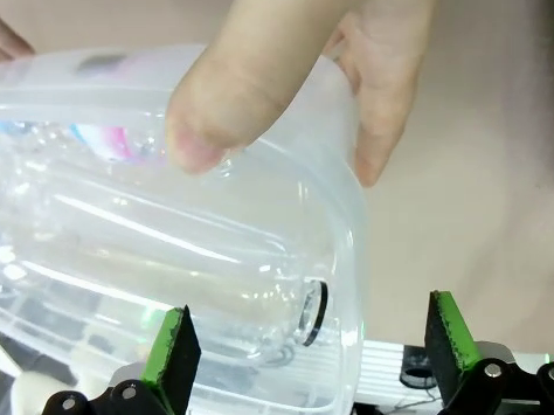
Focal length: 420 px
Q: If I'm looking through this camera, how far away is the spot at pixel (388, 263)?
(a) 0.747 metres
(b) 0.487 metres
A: b
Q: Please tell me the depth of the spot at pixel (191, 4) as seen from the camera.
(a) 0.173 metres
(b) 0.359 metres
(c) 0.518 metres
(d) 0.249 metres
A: b
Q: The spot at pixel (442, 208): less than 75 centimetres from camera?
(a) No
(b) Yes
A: b
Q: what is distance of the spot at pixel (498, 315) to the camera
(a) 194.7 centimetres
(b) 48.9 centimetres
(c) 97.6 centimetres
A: b
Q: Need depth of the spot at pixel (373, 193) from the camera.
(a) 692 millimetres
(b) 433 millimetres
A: b
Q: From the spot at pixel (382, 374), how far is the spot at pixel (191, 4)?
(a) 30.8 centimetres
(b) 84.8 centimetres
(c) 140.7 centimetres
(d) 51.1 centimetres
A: b
